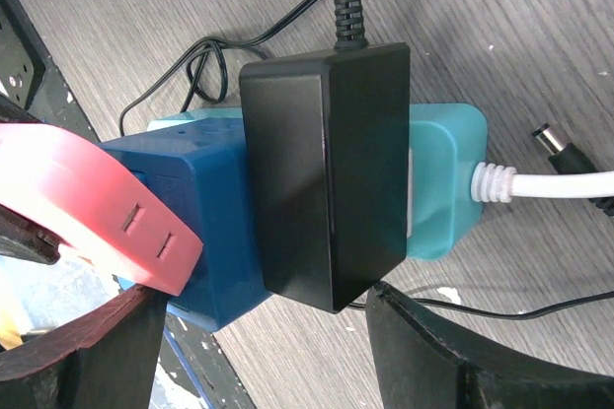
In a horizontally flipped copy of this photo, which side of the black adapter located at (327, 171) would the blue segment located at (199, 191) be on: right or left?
right

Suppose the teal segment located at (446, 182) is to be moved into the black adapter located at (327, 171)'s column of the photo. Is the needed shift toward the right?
no

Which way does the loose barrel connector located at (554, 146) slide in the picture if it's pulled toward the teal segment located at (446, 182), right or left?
left

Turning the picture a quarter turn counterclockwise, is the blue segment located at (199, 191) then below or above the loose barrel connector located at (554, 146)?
below

